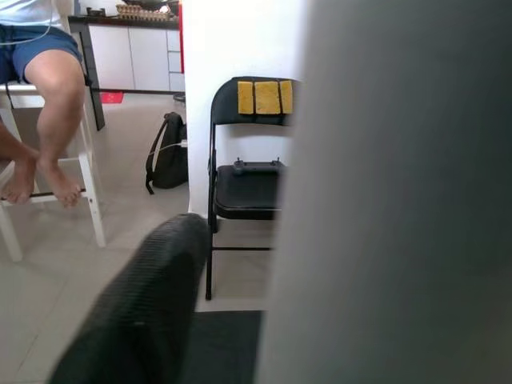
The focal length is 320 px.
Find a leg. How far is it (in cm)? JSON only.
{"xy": [54, 71], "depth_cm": 98.0}
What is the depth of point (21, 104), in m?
1.011
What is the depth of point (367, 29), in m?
0.063
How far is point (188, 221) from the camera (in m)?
0.079
